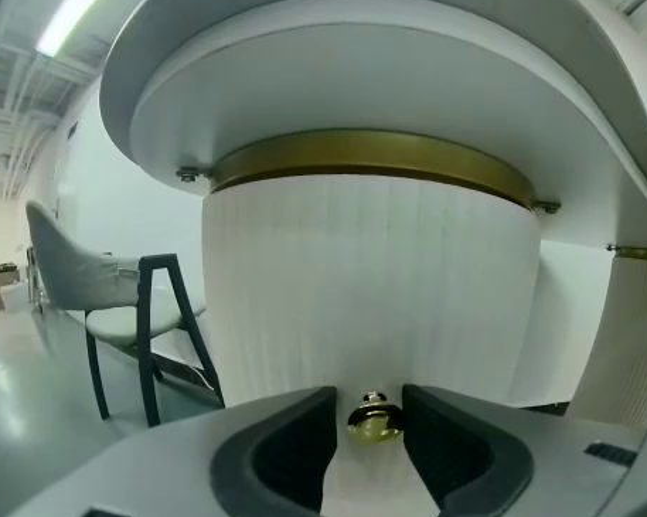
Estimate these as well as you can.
the spot at pixel (424, 470) depth	2 inches
the spot at pixel (264, 367) to the spot at pixel (205, 238) dist	3 inches
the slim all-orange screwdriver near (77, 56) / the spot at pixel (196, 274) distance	not visible
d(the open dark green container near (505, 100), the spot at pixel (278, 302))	open dark green container not visible
